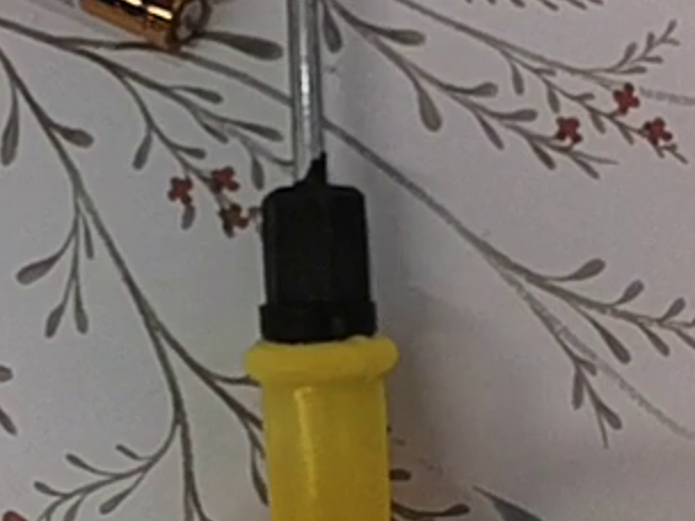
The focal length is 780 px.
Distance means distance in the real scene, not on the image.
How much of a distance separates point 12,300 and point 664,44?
0.103 meters

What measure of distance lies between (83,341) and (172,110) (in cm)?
3.6

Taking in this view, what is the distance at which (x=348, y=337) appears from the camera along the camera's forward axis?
0.092 metres

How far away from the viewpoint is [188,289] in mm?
107

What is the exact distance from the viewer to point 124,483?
10.7cm

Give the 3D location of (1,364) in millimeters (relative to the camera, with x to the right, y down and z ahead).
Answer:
(-52, 15, 108)

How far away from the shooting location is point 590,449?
0.103m

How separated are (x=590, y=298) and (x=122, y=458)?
7.0 cm

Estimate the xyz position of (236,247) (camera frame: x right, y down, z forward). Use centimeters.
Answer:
(-1.5, -0.2, 10.7)

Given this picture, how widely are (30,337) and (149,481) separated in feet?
0.090

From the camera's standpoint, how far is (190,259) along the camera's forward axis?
10.7cm

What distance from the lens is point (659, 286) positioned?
0.339 feet

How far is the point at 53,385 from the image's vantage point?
0.108 metres

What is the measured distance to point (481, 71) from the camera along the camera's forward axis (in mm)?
106

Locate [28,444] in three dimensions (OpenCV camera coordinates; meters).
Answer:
(-0.047, 0.027, 0.108)

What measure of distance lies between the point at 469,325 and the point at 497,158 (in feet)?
0.076

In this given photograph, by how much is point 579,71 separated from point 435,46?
0.068 feet

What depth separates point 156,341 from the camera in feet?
0.351
